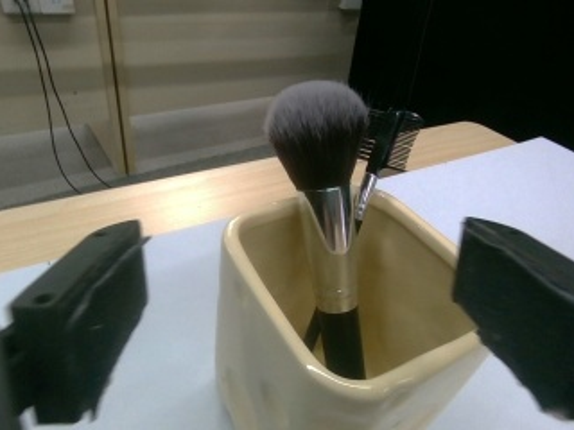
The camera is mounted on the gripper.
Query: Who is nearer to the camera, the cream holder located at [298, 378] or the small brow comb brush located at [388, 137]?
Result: The cream holder, I think.
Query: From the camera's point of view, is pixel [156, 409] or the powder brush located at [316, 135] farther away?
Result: Pixel [156, 409] sits farther back.
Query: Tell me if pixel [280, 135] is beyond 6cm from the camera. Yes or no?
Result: Yes.
